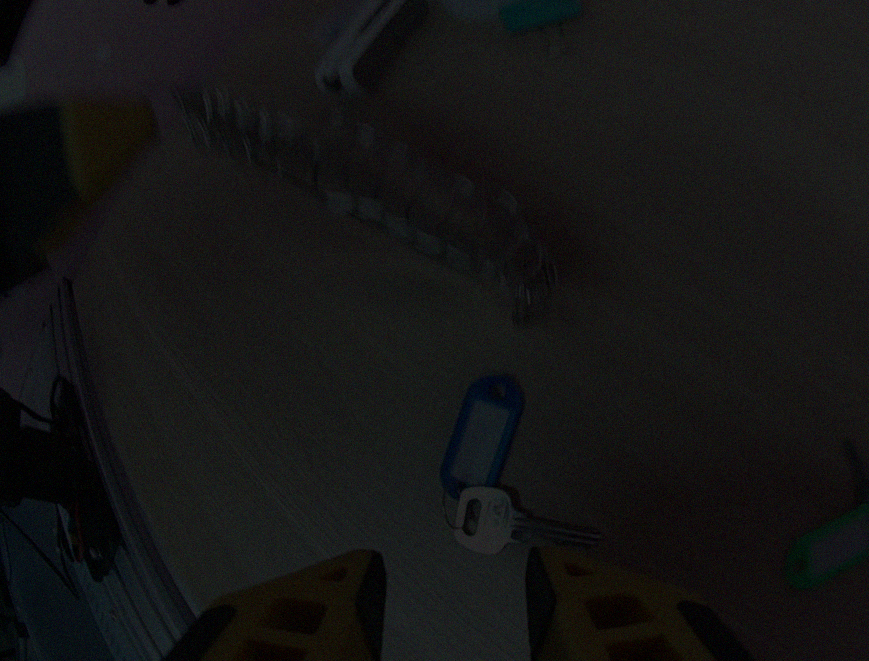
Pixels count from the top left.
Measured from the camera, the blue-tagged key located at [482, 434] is 16.9 cm away.
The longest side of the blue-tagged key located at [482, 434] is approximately 4.5 cm.
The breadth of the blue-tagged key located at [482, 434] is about 2.4 cm.
